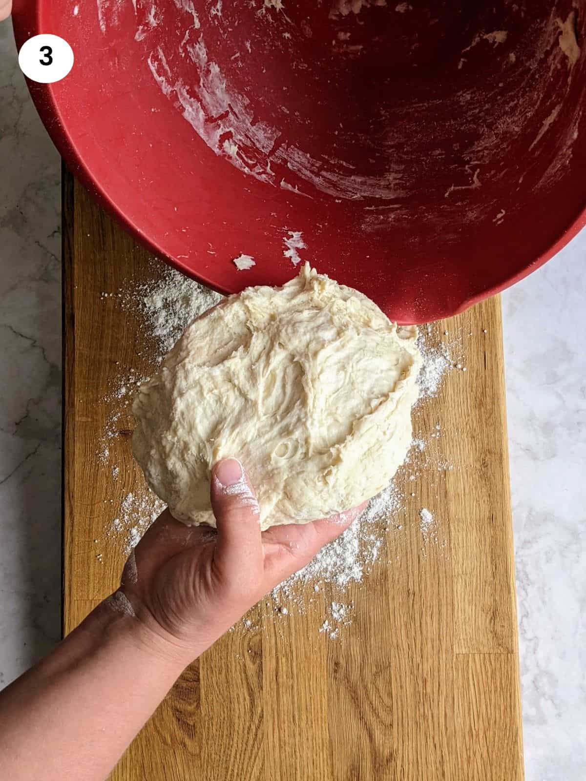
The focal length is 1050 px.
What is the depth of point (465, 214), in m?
0.638
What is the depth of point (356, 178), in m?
0.684
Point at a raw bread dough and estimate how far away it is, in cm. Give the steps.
Position in the image: (281, 401)
Endpoints: (135, 453), (419, 355)
Apparent size = √((419 − 135)² + (453 − 355)²) = 300 px
True size ≈ 17.0 cm
Distance = focal length × true size / apparent size = 1050 × 17.0 / 300 = 59.5 cm
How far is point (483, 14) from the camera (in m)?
0.688
